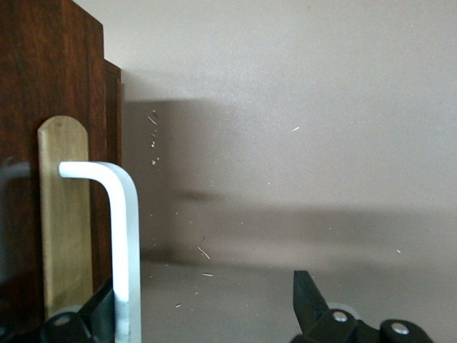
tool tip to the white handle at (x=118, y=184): 8.4 cm
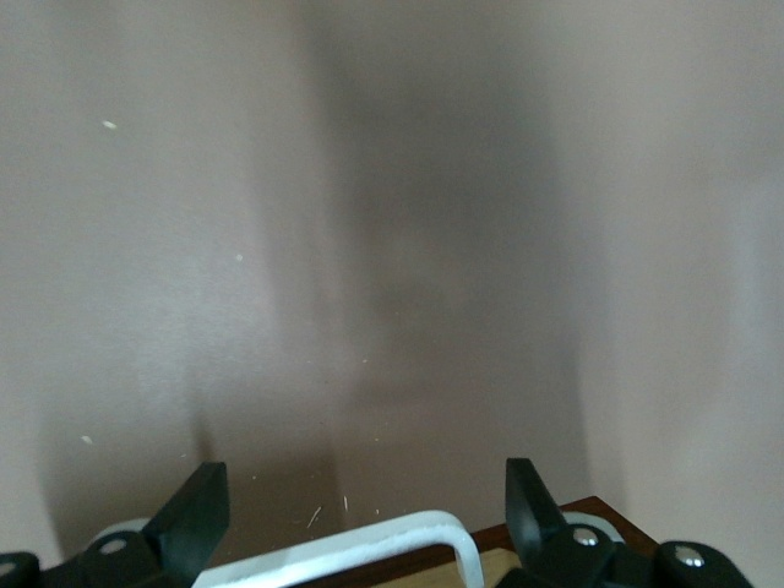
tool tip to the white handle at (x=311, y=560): 4.0 cm
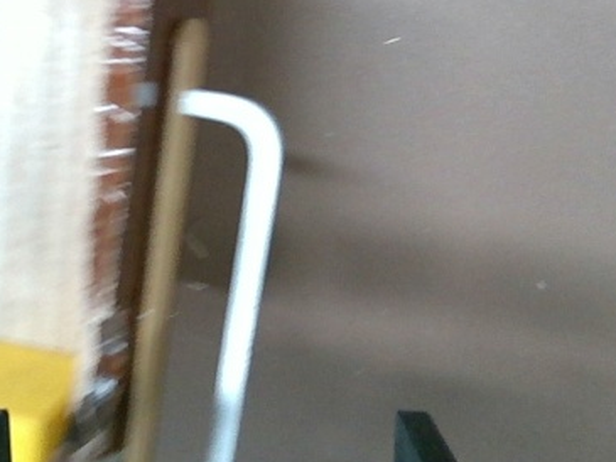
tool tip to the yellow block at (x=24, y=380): 9.3 cm
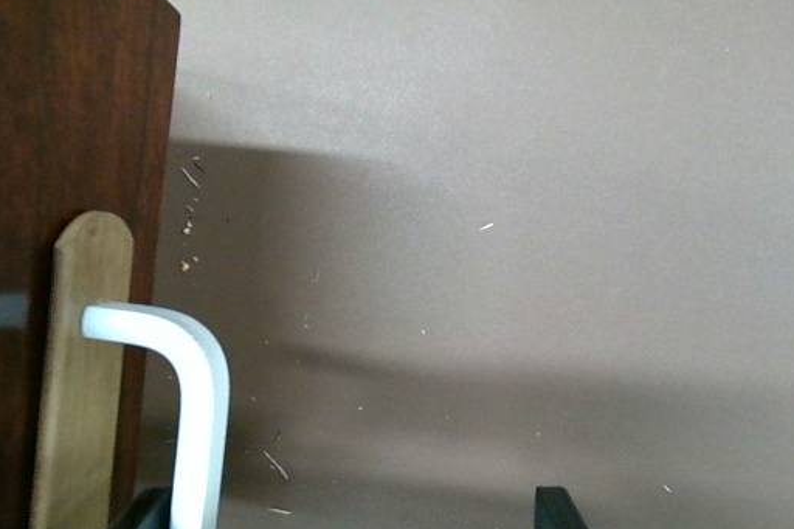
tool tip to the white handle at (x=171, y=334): 7.1 cm
